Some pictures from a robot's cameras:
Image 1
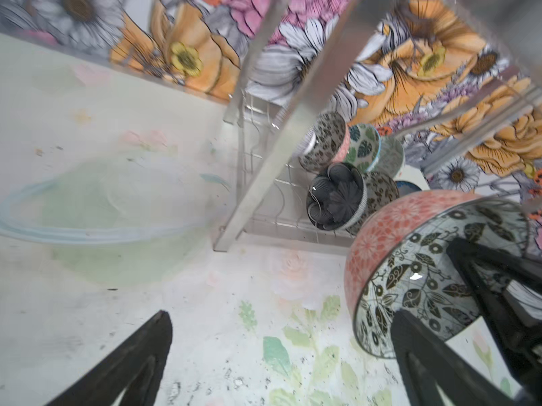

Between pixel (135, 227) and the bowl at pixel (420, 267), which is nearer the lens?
The bowl at pixel (420, 267)
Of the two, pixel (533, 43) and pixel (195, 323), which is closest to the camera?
Pixel (533, 43)
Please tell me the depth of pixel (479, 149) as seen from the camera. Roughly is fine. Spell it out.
Sixty-nine centimetres
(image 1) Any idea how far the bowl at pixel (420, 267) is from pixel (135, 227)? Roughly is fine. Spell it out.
Thirty-three centimetres
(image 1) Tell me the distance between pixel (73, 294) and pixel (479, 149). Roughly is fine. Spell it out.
One hundred one centimetres
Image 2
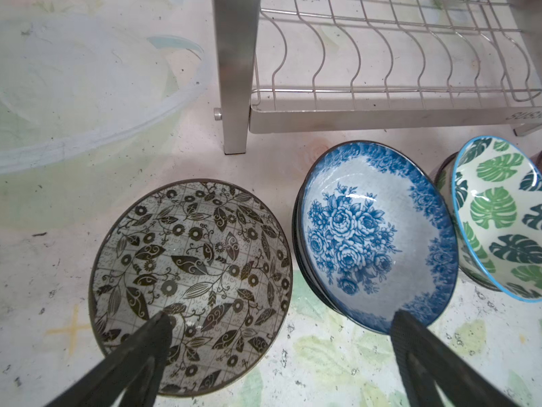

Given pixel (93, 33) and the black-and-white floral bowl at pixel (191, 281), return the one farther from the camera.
Pixel (93, 33)
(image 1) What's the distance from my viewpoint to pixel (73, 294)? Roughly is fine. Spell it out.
Twenty-six centimetres
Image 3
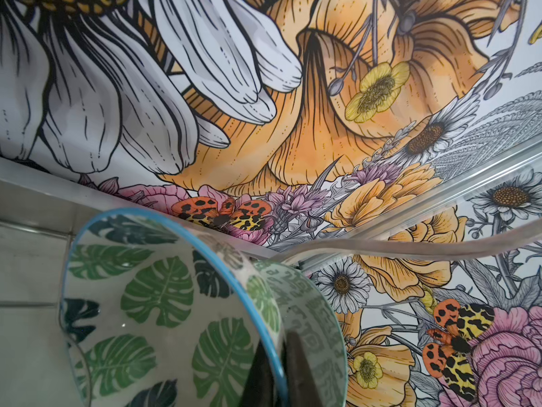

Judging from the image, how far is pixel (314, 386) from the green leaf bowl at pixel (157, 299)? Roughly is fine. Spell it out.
Eleven centimetres
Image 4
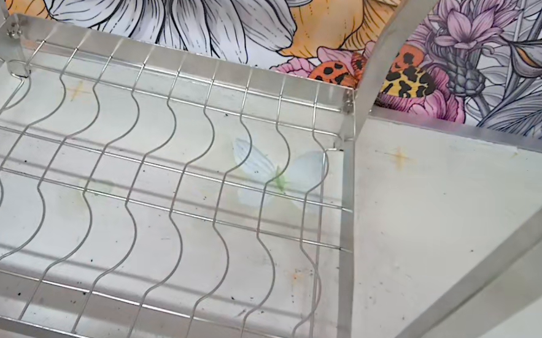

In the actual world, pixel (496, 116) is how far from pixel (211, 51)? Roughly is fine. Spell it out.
Thirty-seven centimetres
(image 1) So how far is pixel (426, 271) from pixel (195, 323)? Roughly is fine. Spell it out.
Twenty-six centimetres
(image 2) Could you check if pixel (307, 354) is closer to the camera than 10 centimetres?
No
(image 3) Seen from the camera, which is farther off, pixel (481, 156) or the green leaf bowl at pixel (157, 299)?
Pixel (481, 156)
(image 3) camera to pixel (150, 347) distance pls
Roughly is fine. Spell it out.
Thirteen centimetres
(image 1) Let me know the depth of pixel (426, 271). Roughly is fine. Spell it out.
Eighteen centimetres
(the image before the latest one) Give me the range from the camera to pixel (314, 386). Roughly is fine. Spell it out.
Six centimetres
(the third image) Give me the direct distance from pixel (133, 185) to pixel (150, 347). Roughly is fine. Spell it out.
Sixteen centimetres
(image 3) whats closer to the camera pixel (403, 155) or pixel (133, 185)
Pixel (133, 185)
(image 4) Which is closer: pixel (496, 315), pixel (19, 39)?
Pixel (496, 315)
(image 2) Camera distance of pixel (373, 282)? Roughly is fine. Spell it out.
Eighteen centimetres
